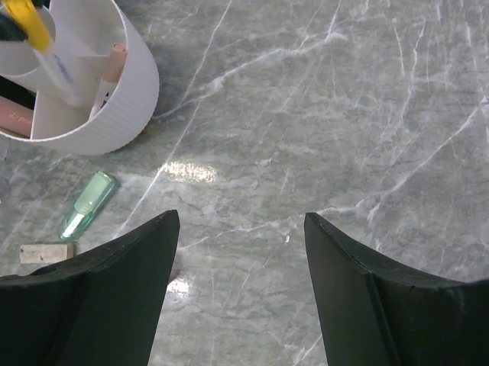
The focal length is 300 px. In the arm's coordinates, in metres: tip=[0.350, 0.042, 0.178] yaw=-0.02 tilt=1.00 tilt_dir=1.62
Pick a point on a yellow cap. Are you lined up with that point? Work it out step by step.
Yellow cap: pixel (25, 16)
Where the gripper would land if lowered vertically: (262, 218)
Offset right in the picture ~ -0.101 m
Offset up in the picture ~ 0.096 m
Picture right, in the arm's axes = (cos(yaw), sin(yaw)) = (cos(-0.02), sin(-0.02)) = (1.000, -0.020)
Picture up, in the arm's axes = (-sin(yaw), cos(yaw)) = (0.020, 1.000)
Move = offset right * picture right + offset up * picture up = -0.101 * (1.000, -0.020) + 0.096 * (0.020, 1.000) = (-0.099, 0.098) m
Goal = tip + move = (0.350, 0.042) + (-0.099, 0.098) = (0.251, 0.140) m
Length of the move = sqrt((-0.099)**2 + 0.098**2) = 0.139 m
Lined up (within 0.02 m)? 0.139 >= 0.02, so no
